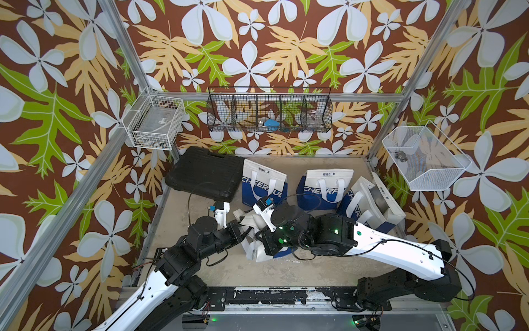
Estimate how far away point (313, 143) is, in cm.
121.1
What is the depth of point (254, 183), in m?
0.86
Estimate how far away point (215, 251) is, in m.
0.57
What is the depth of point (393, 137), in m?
1.06
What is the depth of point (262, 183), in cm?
87.5
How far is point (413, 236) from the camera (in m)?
0.92
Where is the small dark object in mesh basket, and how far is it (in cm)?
(401, 155), 86.2 cm
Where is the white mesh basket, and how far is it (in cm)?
(411, 148), 90.6 cm
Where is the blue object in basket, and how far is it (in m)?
(272, 124), 0.964 m
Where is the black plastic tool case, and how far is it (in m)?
(210, 175), 1.048 m
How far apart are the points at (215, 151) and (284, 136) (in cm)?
43.3
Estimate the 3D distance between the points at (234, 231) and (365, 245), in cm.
34.5
